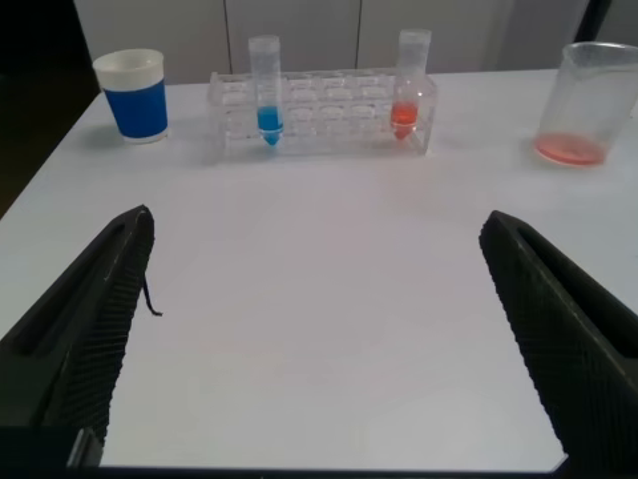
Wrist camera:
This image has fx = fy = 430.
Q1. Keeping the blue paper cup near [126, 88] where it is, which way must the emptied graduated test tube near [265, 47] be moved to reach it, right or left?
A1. left

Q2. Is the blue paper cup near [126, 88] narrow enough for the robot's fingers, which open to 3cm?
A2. no

